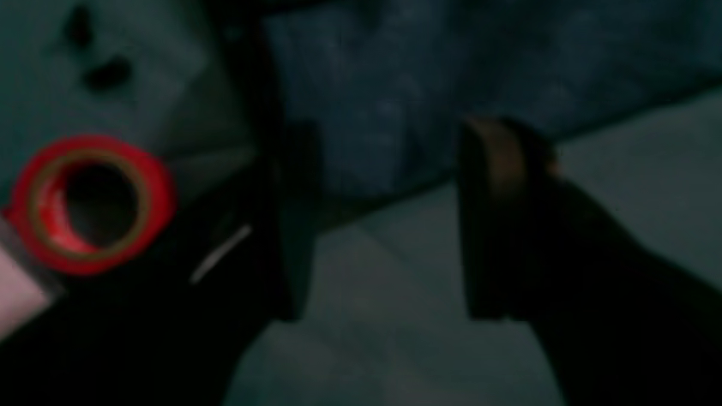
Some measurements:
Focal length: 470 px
Operator: What depth does the camera see the point at (x=289, y=16) at?
Robot: 174 mm
Operator: how far is it the point at (x=653, y=110) to the point at (x=631, y=88)
Robot: 18 mm
Operator: What's the camera's distance to the point at (x=631, y=88)?
Robot: 176 mm
